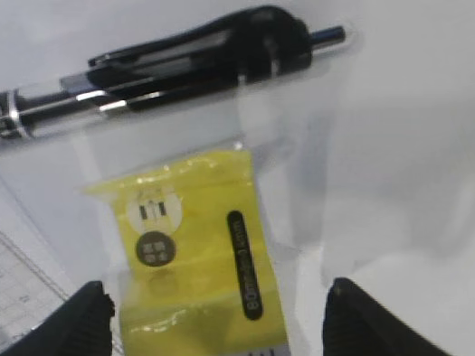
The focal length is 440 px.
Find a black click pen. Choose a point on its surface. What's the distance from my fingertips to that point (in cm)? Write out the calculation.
Where the fingertips would meet: pixel (215, 293), depth ≈ 12.1 cm
Black click pen: pixel (251, 45), depth ≈ 9.6 cm
Forward = object depth - fingertip depth = 9.6 - 12.1 = -2.5 cm
Right of the fingertips ≈ 0.8 cm
Down from the fingertips ≈ -5.9 cm
Straight-line distance = sqrt(forward^2 + right^2 + down^2) = sqrt((-2.5)^2 + 0.8^2 + (-5.9)^2) = 6.5 cm
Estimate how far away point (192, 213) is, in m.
0.119
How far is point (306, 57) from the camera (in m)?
0.099
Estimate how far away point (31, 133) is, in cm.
10.0
